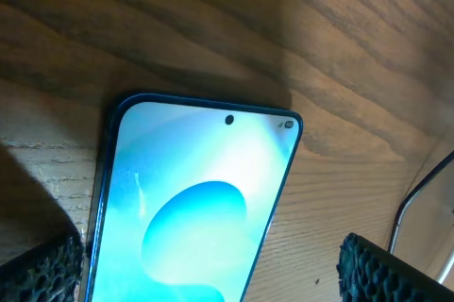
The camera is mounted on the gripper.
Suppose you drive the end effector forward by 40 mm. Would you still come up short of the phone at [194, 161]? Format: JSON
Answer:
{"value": false}
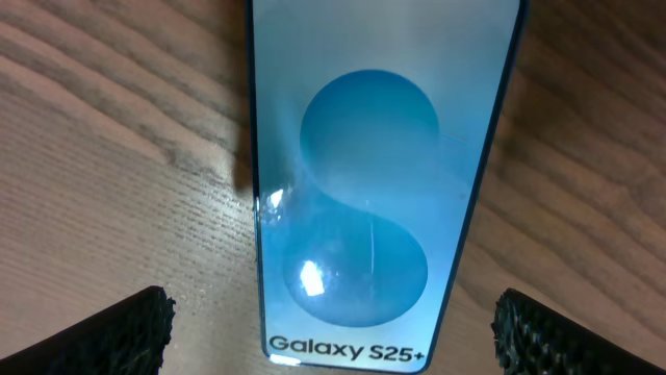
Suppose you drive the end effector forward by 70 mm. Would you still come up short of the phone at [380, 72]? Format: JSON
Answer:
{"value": false}
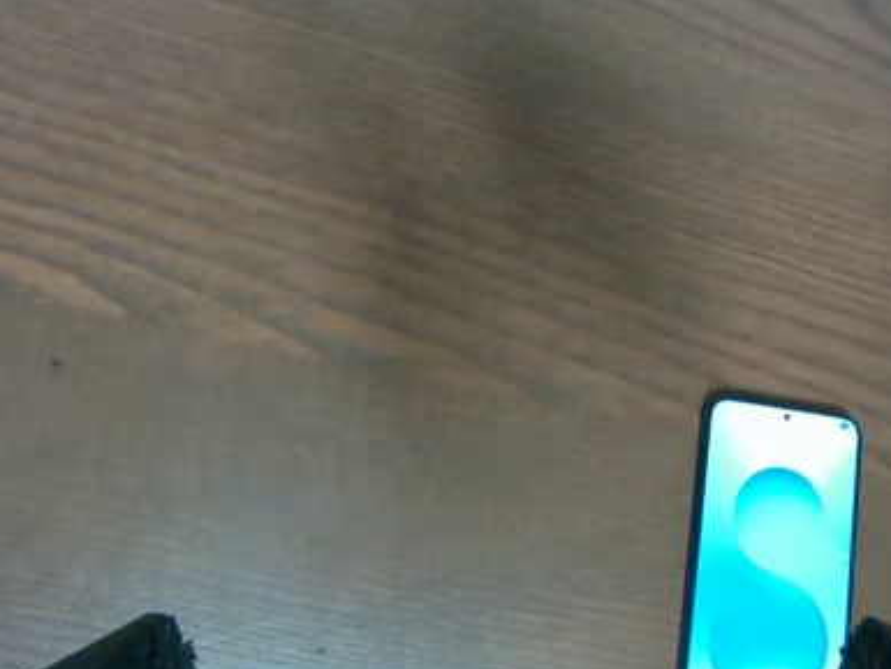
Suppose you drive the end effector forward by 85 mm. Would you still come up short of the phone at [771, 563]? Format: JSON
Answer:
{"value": true}
